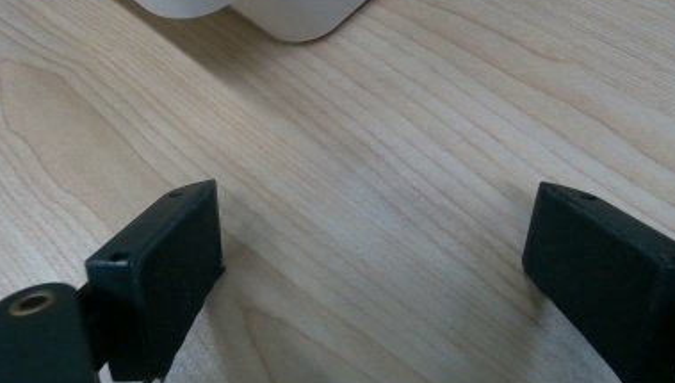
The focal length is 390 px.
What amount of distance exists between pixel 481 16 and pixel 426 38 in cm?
2.5

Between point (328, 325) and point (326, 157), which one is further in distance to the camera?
point (326, 157)

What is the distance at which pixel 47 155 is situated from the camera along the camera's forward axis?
0.383ft

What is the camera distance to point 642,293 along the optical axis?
0.201ft

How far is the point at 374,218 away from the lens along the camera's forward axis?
4.23 inches

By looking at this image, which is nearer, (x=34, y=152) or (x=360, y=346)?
(x=360, y=346)

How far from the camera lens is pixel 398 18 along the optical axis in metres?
0.144

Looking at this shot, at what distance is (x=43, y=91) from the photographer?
12.8 centimetres

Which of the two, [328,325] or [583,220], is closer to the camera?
[583,220]

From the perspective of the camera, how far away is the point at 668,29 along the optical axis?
0.466 ft

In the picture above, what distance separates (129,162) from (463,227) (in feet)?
0.326

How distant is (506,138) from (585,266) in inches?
2.22

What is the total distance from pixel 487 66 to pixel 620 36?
0.177ft

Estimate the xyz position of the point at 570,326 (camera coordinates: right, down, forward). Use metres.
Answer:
(0.057, 0.033, 0.095)

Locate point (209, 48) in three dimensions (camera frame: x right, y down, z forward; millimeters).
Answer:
(-46, -51, 137)

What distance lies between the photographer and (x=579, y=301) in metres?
0.074

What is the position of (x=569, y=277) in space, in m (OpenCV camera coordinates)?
(0.046, 0.017, 0.076)

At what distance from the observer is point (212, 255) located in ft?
0.290

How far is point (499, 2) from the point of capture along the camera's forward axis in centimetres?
14.9

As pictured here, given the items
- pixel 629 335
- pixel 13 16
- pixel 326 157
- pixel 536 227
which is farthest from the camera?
pixel 13 16

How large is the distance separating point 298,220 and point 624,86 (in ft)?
0.386

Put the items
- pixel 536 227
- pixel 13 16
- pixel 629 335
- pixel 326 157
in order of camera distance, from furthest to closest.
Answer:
pixel 13 16 → pixel 326 157 → pixel 536 227 → pixel 629 335

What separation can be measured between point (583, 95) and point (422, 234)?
0.249ft
